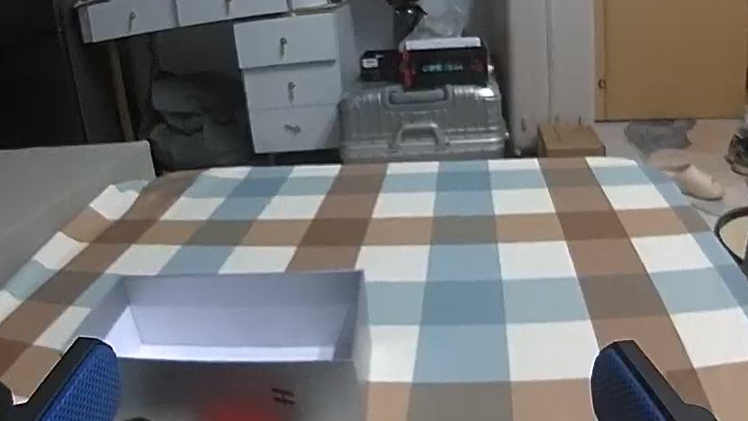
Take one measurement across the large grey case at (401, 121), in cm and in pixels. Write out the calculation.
True span ≈ 46.6 cm
Opposite edges: (340, 123), (503, 118)
Apparent span = √((503 − 340)² + (123 − 118)²) = 163 px
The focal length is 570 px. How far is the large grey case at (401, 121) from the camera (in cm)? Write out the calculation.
Distance from the camera = focal length × true span / apparent span = 570 × 46.6 / 163 = 163.0 cm
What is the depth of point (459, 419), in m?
0.31
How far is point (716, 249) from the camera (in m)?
0.44
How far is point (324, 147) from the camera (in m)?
1.92
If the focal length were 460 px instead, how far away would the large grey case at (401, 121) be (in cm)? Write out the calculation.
Distance from the camera = focal length × true span / apparent span = 460 × 46.6 / 163 = 131.5 cm
